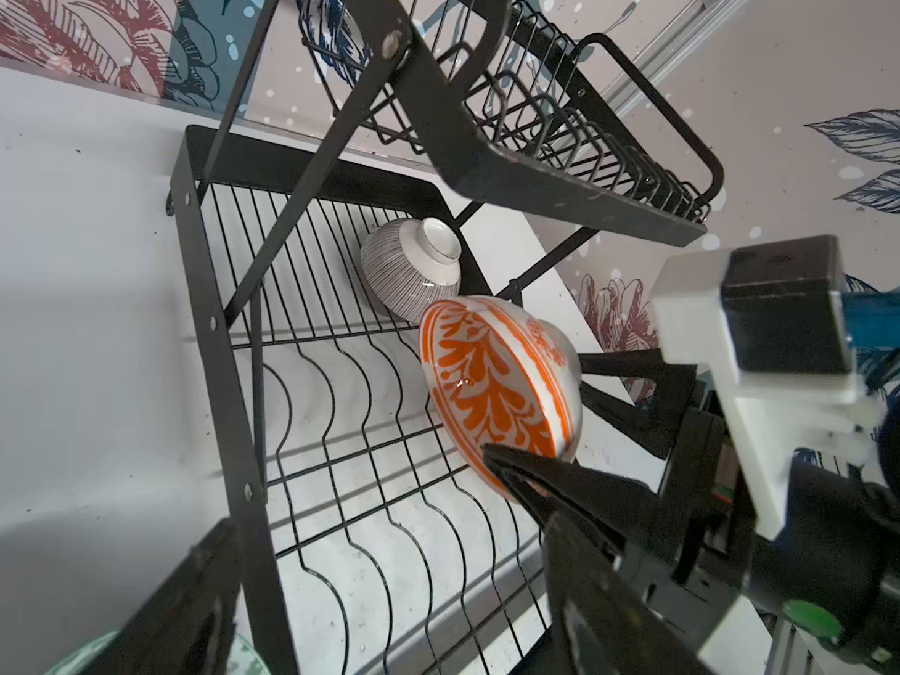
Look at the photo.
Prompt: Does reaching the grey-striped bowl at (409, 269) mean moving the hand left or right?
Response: Right.

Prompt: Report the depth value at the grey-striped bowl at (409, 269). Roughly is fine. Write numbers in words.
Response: Thirty-eight centimetres.

